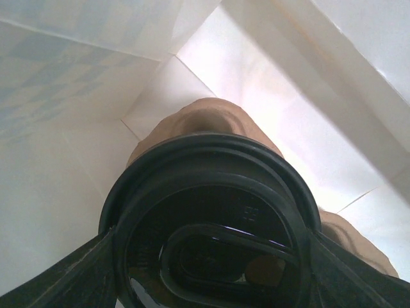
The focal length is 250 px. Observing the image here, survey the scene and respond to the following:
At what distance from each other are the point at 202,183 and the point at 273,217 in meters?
0.03

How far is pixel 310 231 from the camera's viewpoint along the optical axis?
86mm

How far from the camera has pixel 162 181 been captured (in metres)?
0.08

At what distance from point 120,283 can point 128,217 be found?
0.03m

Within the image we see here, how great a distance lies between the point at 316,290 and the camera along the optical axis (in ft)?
0.26

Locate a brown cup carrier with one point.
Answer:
[205, 118]

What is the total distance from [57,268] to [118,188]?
0.121 ft

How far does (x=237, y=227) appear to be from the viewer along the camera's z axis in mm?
89

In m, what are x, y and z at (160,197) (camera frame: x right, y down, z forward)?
(-0.014, 0.014, 0.084)

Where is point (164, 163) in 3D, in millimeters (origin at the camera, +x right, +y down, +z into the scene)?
(-14, 3, 95)

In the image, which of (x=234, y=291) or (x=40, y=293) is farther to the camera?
(x=234, y=291)

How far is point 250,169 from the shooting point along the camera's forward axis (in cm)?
9.1

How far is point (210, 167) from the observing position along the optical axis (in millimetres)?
85

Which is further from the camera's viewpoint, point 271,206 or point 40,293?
point 271,206

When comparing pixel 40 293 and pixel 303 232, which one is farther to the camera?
pixel 303 232

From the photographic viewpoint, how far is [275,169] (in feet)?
0.33

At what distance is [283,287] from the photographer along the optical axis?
88mm
